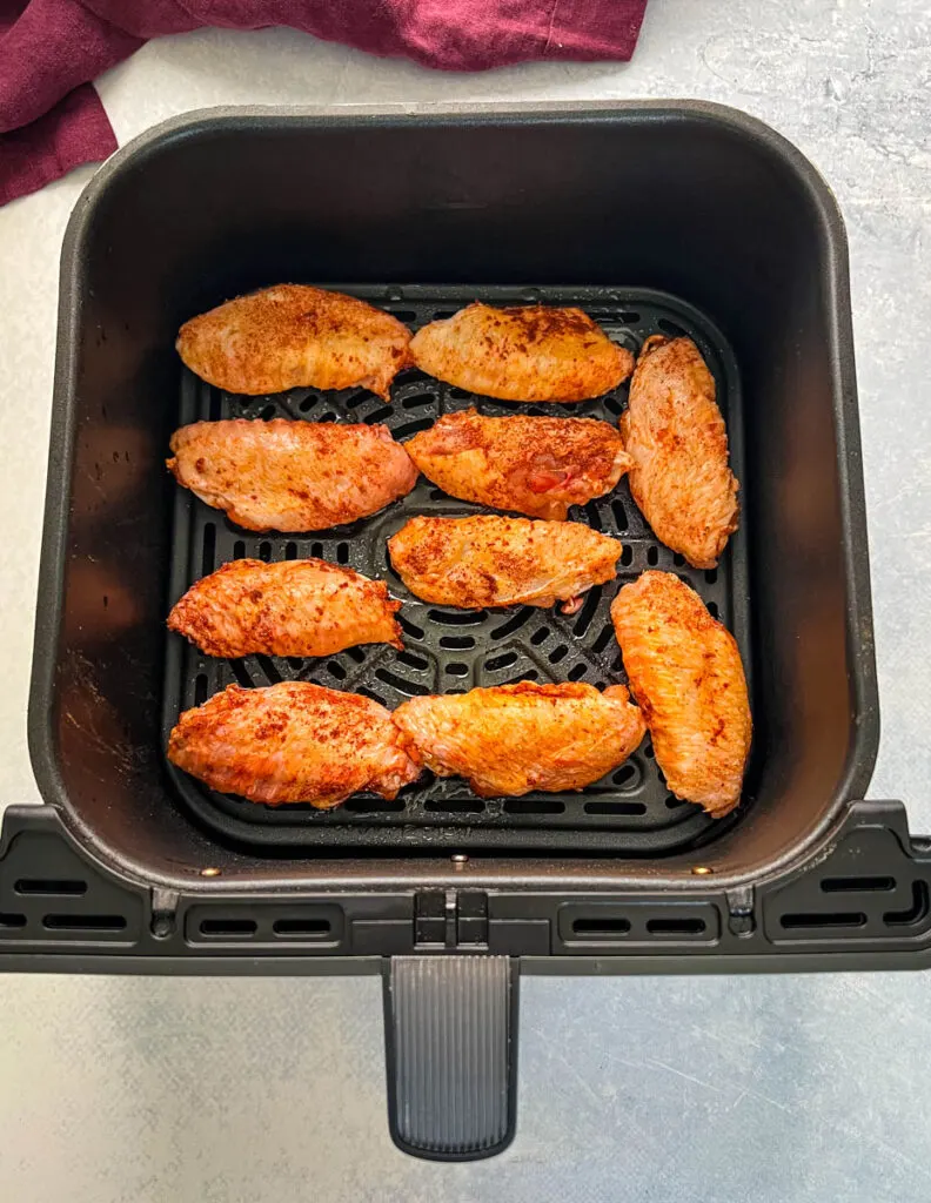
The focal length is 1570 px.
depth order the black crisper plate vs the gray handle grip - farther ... the black crisper plate
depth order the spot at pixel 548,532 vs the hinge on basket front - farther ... the spot at pixel 548,532
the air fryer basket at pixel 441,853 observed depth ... 0.528 m
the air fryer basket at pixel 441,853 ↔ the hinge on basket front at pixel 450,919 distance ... 0.078 m
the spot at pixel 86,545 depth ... 0.499 m
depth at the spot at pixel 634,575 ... 0.558 m
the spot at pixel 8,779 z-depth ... 0.568 m
